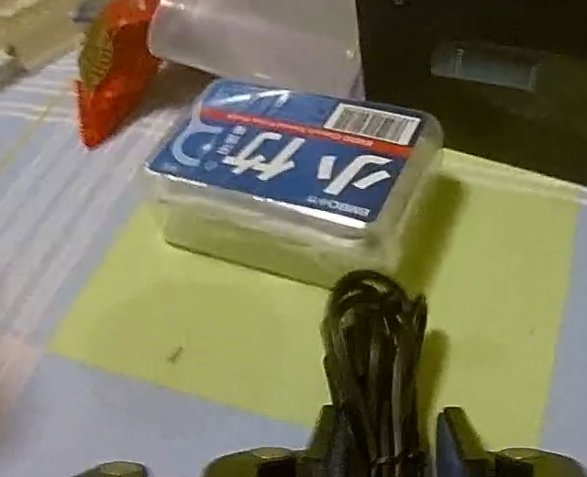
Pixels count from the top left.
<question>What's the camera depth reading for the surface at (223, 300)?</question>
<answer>207 millimeters.</answer>
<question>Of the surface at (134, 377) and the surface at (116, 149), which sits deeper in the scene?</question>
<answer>The surface at (116, 149).</answer>
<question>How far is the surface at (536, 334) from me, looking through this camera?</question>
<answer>183 millimeters.</answer>
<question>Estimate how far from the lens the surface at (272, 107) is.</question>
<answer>216 millimeters.</answer>
